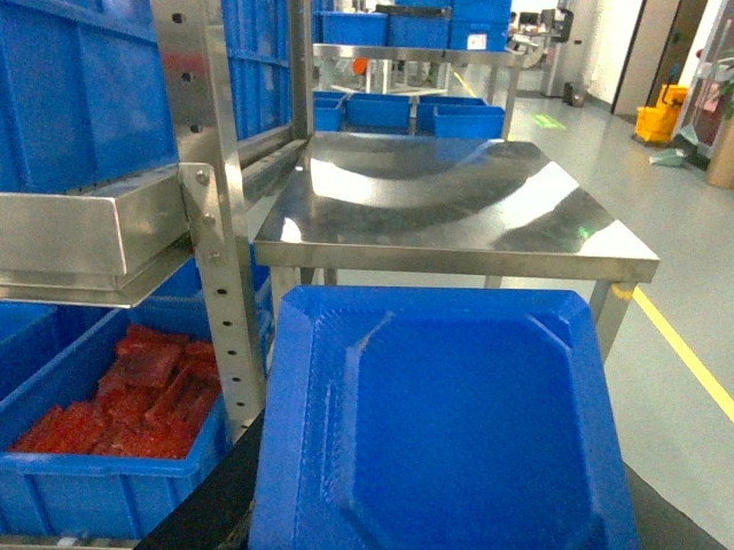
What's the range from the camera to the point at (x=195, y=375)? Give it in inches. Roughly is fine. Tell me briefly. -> Along the camera's viewing axis, the point at (x=195, y=375) is 38 in out.
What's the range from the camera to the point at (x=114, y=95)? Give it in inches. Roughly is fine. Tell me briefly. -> The point at (x=114, y=95) sits 20 in from the camera.
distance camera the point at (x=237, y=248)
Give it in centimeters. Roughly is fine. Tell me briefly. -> The distance from the camera to the point at (x=237, y=248) is 55 cm.
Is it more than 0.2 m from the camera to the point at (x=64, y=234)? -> yep
